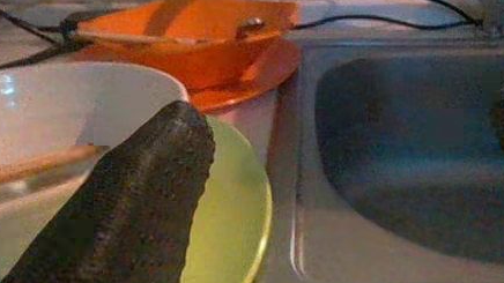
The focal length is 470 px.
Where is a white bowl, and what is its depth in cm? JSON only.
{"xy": [8, 116], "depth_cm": 25.6}
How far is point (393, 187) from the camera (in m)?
0.533
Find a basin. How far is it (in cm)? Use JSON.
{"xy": [376, 246], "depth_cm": 23.1}
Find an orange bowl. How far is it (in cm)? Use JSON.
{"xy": [214, 61], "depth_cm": 37.9}
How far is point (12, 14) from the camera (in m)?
0.564
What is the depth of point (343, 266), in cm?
21.8
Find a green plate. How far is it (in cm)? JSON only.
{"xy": [229, 235], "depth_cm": 22.2}
